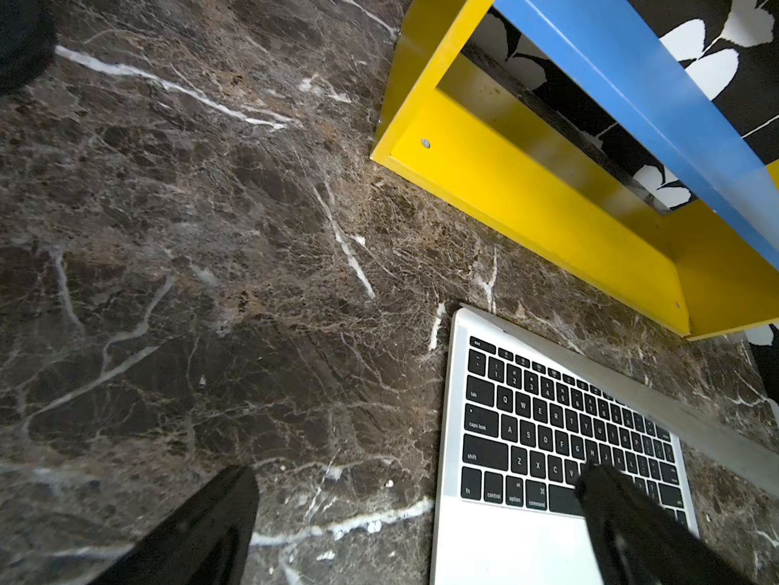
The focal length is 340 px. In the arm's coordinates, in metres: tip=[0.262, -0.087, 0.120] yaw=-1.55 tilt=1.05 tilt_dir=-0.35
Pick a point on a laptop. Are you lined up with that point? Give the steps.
Laptop: at (533, 422)
Where the gripper would land if lowered straight down: (305, 475)
Gap right in the picture ≈ 0.168 m
Gap up in the picture ≈ 0.033 m
Picture right, in the arm's axes = (cos(yaw), sin(yaw)) = (cos(-1.55), sin(-1.55)) = (0.021, -1.000)
Picture up, in the arm's axes = (-sin(yaw), cos(yaw)) = (1.000, 0.021)
Move = gap right * picture right + gap up * picture up = 0.168 * (0.021, -1.000) + 0.033 * (1.000, 0.021) = (0.037, -0.167) m
Goal = tip + move = (0.262, -0.087) + (0.037, -0.167) = (0.299, -0.254) m
Length of the move = sqrt(0.037^2 + (-0.167)^2) = 0.171 m
Lined up (within 0.02 m)? 0.171 >= 0.02, so no
